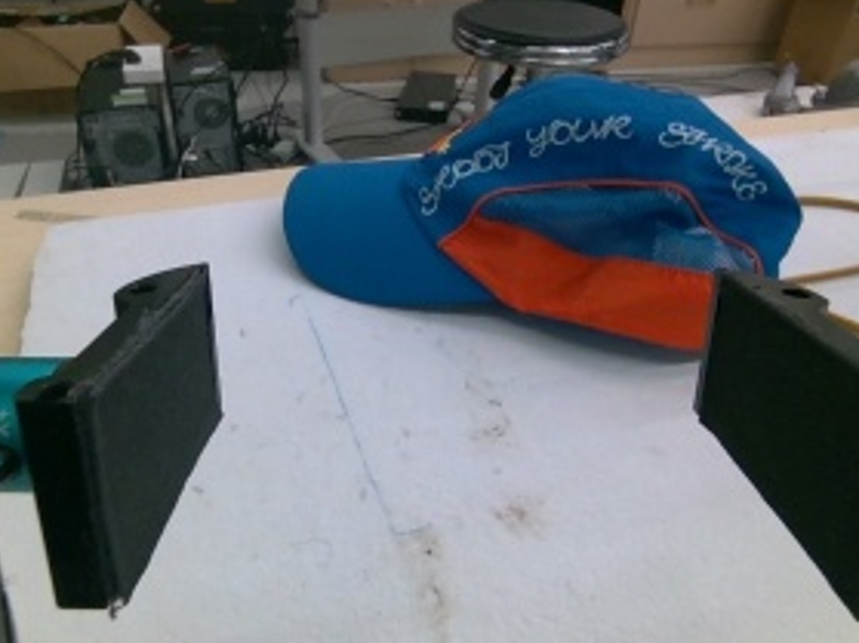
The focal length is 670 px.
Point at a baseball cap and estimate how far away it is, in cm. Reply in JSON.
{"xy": [568, 216], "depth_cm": 31.5}
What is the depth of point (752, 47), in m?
3.02
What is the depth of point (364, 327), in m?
0.33
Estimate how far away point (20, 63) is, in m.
2.16
